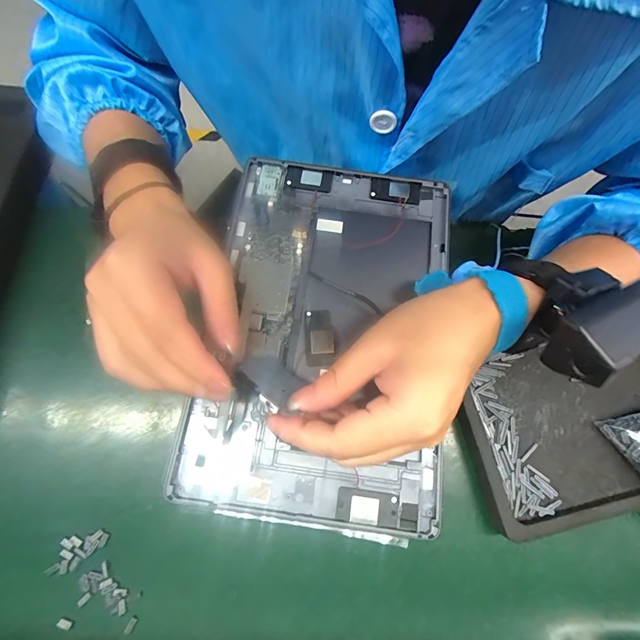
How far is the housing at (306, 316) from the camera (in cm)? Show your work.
Edge pixels: (306, 166), (306, 526)
Physical size ≈ 26.3 cm
Size in the image = 526 - 166 = 360 px
Focal length ≈ 340 px
Distance = focal length · physical size / size in the image = 340 · 26.3 / 360 = 24.8 cm
